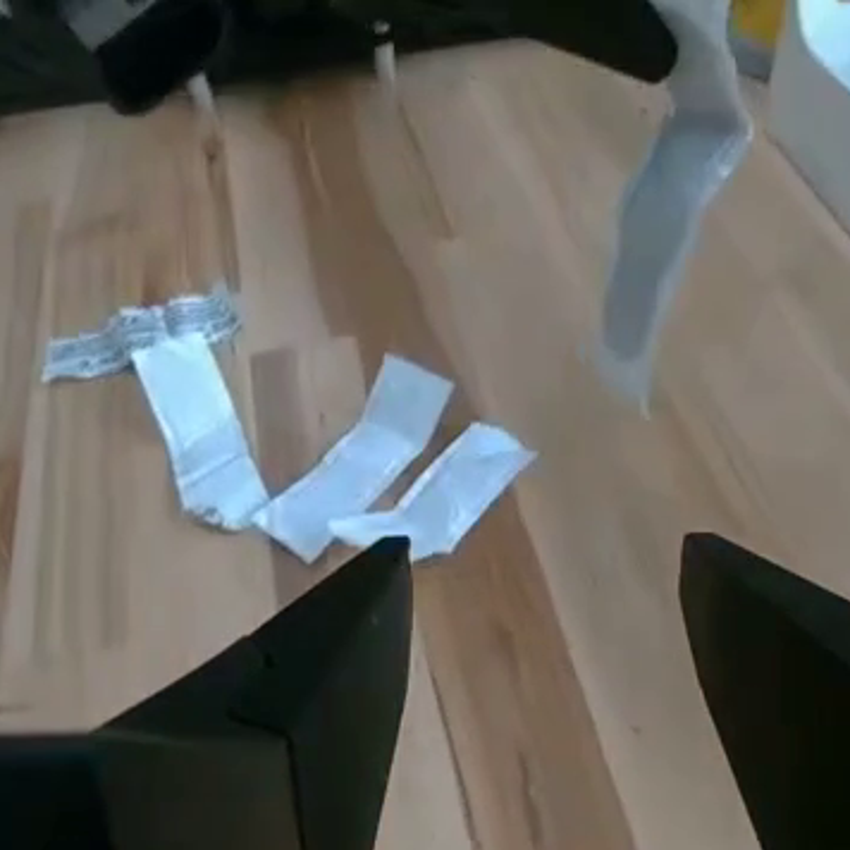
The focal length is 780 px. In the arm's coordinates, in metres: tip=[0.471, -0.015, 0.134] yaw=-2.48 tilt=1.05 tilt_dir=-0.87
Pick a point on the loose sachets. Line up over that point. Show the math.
Loose sachets: pixel (356, 462)
Where the gripper would land: (553, 811)
Offset right in the image ≈ -0.067 m
Offset up in the image ≈ 0.116 m
Image right, in the arm's axes = (cos(yaw), sin(yaw)) = (cos(-2.48), sin(-2.48)) = (-0.789, -0.614)
Image up, in the arm's axes = (-sin(yaw), cos(yaw)) = (0.614, -0.789)
Move = offset right · image right + offset up · image up = -0.067 · (-0.789, -0.614) + 0.116 · (0.614, -0.789) = (0.124, -0.050) m
New position = tip + move = (0.471, -0.015) + (0.124, -0.050) = (0.595, -0.065) m
Length of the move = √(0.124² + (-0.050)²) = 0.134 m
Lined up to begin with (within 0.02 m)? 0.134 ≥ 0.02, so no
